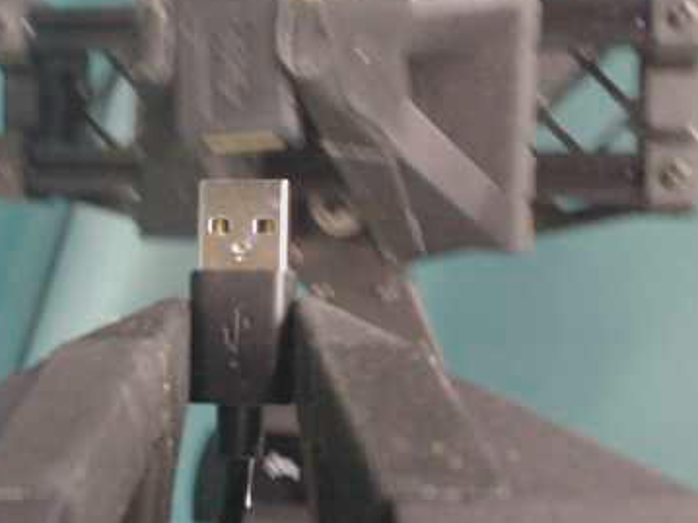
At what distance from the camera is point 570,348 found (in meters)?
0.78

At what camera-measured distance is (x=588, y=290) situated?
0.79 meters

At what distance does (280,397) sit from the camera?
16.4 cm

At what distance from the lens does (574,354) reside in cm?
77.6

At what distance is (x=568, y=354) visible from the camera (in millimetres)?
776

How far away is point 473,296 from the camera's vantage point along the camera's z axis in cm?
79.1

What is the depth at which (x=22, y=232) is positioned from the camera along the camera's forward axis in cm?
65.9

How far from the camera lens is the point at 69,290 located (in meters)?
0.70
